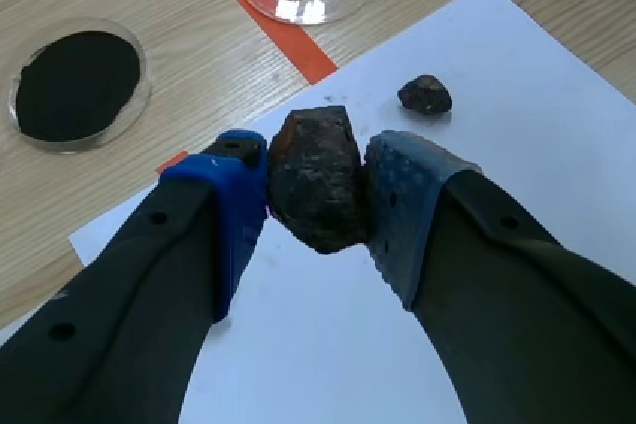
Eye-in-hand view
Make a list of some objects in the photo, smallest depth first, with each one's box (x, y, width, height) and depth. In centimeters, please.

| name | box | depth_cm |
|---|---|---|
| clear petri dish | [0, 18, 151, 136] | 35.1 |
| black powder | [15, 31, 125, 111] | 35.1 |

